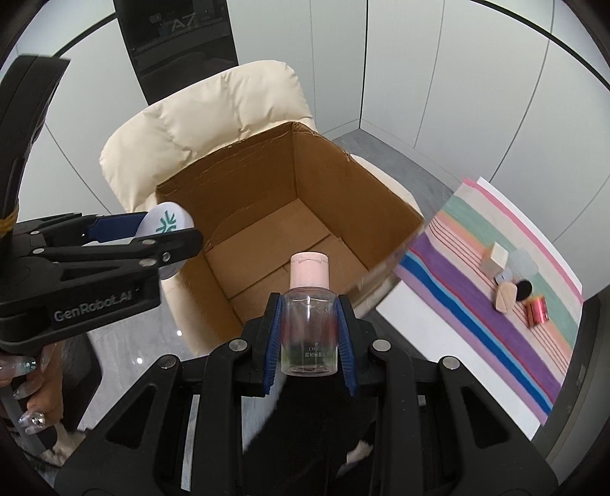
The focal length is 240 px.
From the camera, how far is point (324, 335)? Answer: 108 millimetres
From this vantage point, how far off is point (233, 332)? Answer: 358 millimetres
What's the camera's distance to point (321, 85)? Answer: 1007 millimetres
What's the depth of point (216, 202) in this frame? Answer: 432 millimetres
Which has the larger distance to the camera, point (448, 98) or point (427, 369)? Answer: point (448, 98)
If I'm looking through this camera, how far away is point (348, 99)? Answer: 1185 millimetres
